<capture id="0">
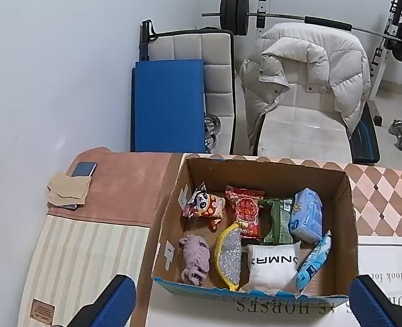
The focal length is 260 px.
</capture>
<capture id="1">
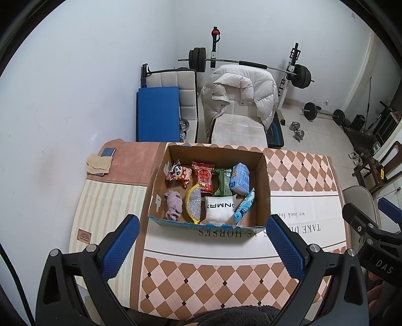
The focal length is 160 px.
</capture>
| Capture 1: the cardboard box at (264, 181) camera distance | 18.5 inches |
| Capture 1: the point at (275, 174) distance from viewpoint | 22.8 inches |
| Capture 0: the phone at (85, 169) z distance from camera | 28.1 inches |
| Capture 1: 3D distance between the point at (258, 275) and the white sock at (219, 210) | 10.2 inches |
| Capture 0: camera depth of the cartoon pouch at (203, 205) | 20.2 inches |
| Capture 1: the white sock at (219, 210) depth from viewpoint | 17.5 inches |
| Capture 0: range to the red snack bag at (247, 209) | 20.4 inches |
